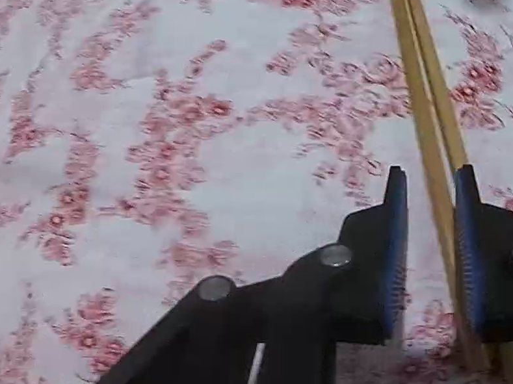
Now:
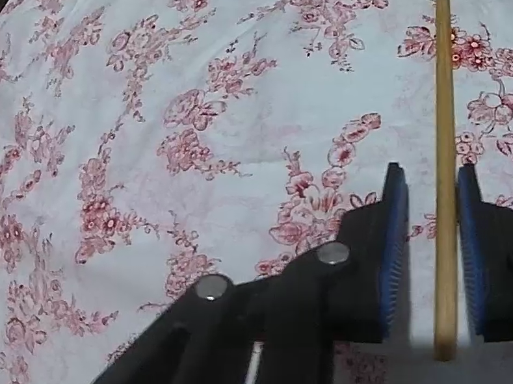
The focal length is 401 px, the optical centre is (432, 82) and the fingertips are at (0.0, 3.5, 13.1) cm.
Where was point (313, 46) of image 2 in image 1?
out of view
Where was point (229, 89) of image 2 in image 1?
[124, 30]
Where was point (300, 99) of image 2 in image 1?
[172, 34]
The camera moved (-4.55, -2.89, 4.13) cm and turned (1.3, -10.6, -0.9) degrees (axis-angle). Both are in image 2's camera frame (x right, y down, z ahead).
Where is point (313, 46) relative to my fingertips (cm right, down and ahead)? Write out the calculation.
Same point in image 1: out of view, so can't triangulate
Depth by eye ~ 16.7 cm
Right of the camera = (x - centre x) * depth / focal length = (313 - 432) * 16.7 / 401 = -5.0 cm
Down from the camera = (y - centre y) * depth / focal length = (46 - 82) * 16.7 / 401 = -1.5 cm
From the fingertips = (right, down, depth) - fingertips = (-5.0, -1.5, 16.7) - (0.0, 3.5, 13.1) = (-5.0, -5.0, 3.6) cm
Between the fingers? no
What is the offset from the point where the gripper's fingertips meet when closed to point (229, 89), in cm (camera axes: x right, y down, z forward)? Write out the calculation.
Same point in image 1: (124, 30)
Lens distortion: too large to triangulate
Depth by eye ~ 15.1 cm
Right of the camera ~ -8.4 cm
Down from the camera ~ 0.3 cm
From the fingertips = (right, down, depth) - fingertips = (-8.4, 0.3, 15.1) - (0.0, 3.5, 13.1) = (-8.4, -3.2, 2.0) cm
Between the fingers? no
